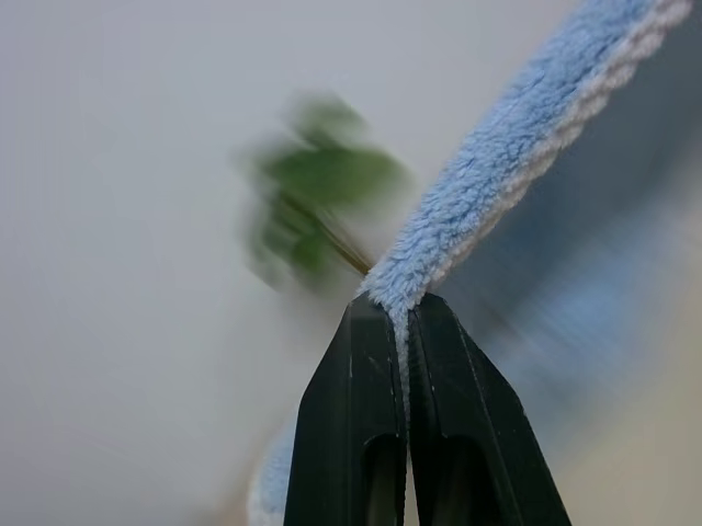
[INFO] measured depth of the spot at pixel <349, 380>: 0.067 m
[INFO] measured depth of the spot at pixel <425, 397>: 0.068 m
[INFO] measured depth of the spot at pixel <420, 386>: 0.071 m
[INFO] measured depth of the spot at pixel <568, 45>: 0.083 m
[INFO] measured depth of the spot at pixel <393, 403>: 0.065 m
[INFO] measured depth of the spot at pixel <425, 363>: 0.071 m
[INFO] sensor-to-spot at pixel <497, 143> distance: 0.084 m
